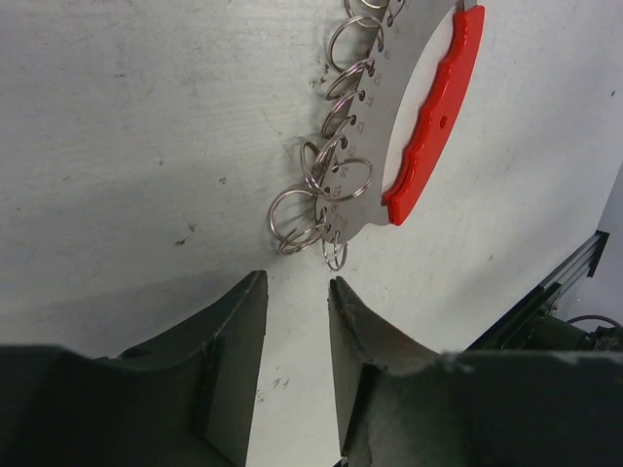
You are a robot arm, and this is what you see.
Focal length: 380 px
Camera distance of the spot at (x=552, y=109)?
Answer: approximately 0.317 metres
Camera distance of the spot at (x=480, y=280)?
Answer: approximately 0.345 metres
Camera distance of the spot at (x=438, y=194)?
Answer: approximately 0.239 metres
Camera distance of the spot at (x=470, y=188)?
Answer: approximately 0.265 metres
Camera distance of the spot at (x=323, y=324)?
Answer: approximately 0.205 metres
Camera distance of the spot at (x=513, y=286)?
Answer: approximately 0.423 metres
